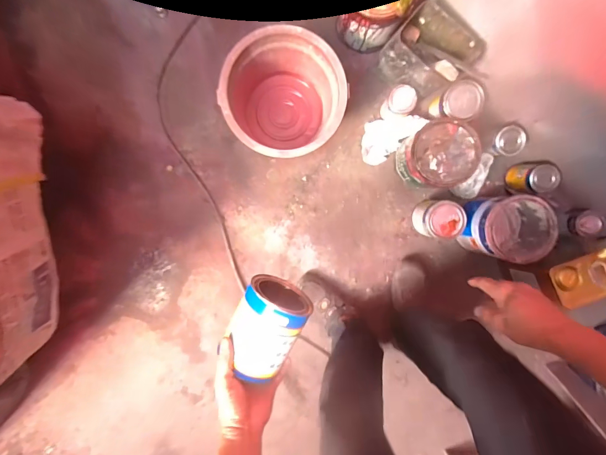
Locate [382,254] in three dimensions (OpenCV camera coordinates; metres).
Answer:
(0.246, 0.083, 1.051)

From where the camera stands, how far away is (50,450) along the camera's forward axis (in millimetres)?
1045

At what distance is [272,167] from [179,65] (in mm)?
373

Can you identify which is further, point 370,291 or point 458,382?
point 370,291

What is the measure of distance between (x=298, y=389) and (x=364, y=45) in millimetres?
1010

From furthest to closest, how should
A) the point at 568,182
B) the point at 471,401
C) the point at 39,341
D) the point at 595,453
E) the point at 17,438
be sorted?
the point at 17,438
the point at 568,182
the point at 39,341
the point at 471,401
the point at 595,453

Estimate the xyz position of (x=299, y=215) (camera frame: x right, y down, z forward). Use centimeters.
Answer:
(-1.1, -3.5, 101.6)

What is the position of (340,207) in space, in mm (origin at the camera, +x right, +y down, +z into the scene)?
(115, -61, 1031)

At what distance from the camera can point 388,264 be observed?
1.052 metres

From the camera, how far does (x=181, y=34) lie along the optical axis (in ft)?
3.025

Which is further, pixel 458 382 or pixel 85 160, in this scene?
pixel 85 160

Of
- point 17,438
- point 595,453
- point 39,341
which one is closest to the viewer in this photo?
point 595,453

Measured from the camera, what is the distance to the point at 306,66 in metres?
0.862

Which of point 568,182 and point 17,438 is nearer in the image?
point 568,182

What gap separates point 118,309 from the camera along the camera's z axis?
3.325 ft

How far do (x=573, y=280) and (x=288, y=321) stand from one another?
69.6 centimetres

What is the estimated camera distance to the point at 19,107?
0.666m

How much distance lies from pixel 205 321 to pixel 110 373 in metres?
0.336

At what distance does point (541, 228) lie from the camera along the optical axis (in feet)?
2.829

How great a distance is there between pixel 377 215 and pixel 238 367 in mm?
672

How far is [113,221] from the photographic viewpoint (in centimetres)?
102.3

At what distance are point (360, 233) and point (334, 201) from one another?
0.126 meters

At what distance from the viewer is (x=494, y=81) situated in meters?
0.824
